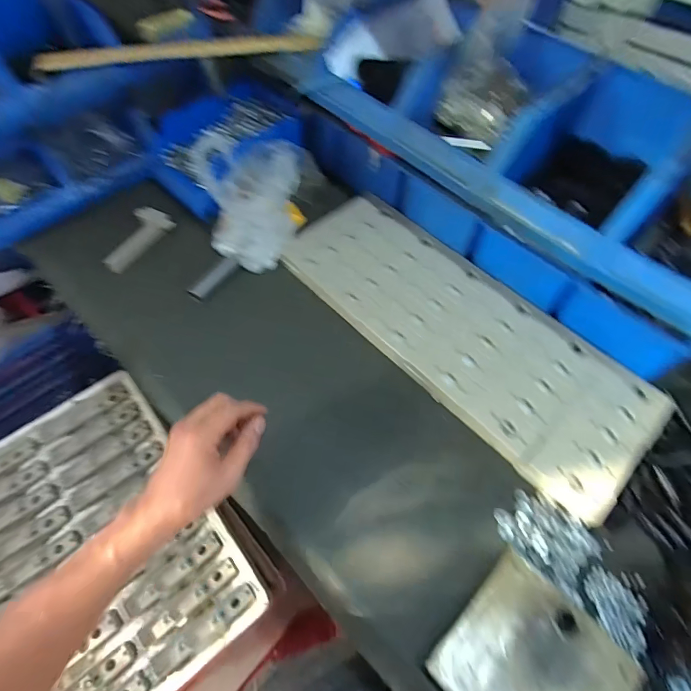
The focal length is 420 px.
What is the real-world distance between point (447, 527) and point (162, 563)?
0.484m

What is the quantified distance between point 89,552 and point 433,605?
0.338 m

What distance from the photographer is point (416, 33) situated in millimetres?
617

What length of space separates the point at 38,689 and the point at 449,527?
15.59 inches

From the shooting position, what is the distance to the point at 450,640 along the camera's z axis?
0.405m

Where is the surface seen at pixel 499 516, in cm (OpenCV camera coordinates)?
(17.8, 19.8, 49.0)

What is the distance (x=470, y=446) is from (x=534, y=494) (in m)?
0.088

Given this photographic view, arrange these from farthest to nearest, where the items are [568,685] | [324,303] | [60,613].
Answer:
1. [324,303]
2. [568,685]
3. [60,613]

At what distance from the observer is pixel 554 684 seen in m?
0.395

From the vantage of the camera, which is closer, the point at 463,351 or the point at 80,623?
the point at 80,623

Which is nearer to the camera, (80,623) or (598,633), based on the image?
(80,623)

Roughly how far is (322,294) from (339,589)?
38.6 cm

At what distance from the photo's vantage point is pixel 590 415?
0.542 m

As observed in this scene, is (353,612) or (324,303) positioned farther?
(324,303)

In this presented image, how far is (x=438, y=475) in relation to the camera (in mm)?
522

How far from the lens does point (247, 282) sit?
0.657 metres

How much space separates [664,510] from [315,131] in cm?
75.0

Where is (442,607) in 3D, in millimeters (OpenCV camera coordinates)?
(100, 270, 437)

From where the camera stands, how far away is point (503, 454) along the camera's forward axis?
1.704 ft

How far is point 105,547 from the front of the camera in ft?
1.253

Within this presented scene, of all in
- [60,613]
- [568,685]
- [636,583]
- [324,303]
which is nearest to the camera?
[60,613]

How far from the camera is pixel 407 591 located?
1.469 feet

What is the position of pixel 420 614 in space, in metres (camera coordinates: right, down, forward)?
(0.077, 0.278, 0.437)
